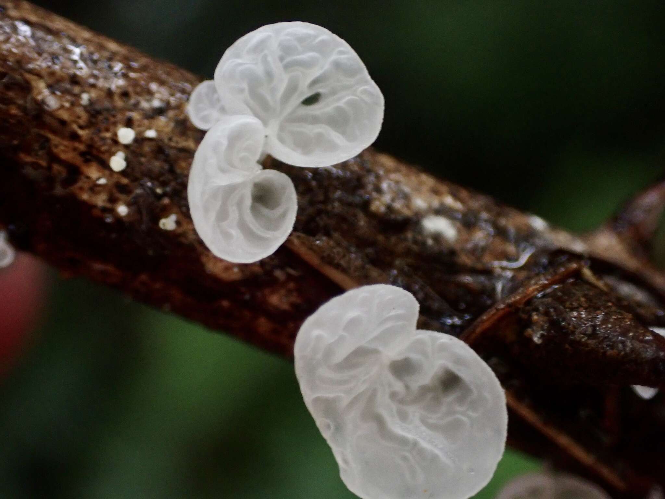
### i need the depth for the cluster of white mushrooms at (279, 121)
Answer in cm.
About 4.2 cm

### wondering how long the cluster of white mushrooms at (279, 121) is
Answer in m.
About 0.011 m

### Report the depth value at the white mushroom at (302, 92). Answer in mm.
About 42 mm

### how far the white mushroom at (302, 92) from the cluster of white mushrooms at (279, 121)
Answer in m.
About 0.002 m

